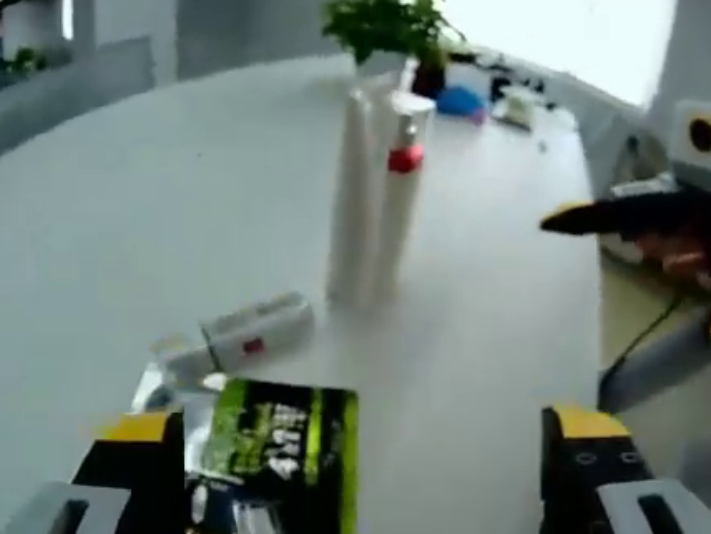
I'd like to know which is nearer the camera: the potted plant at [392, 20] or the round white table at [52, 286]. the round white table
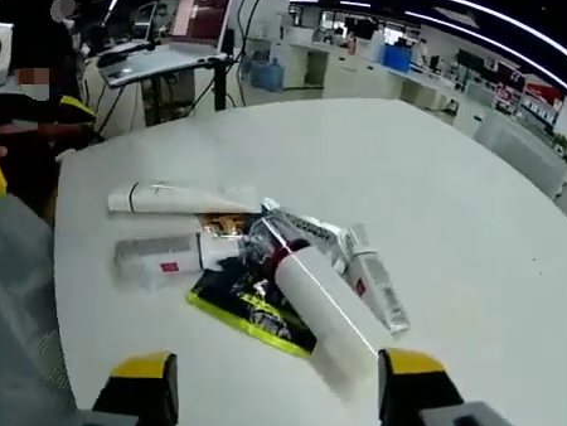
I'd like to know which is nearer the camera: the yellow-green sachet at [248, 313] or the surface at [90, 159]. the yellow-green sachet at [248, 313]
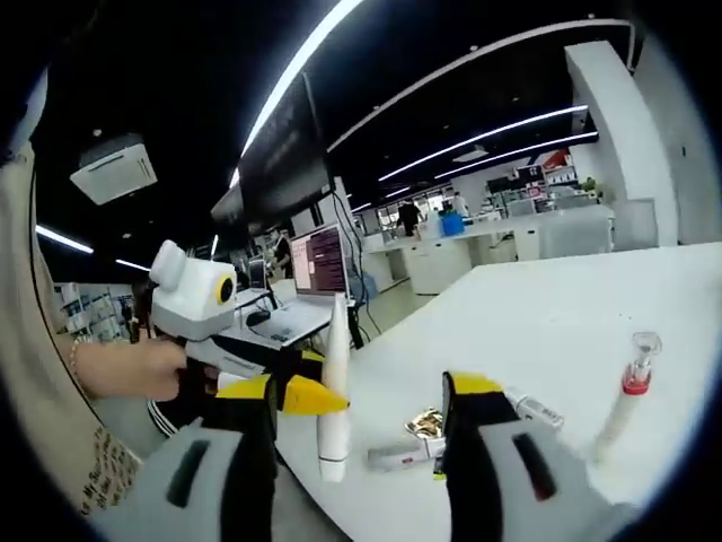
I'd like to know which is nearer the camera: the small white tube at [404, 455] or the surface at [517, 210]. the small white tube at [404, 455]
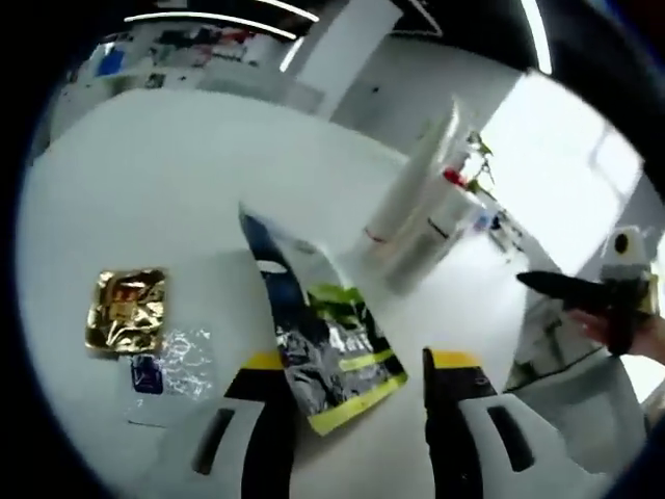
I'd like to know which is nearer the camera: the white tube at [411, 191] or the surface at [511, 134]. the white tube at [411, 191]
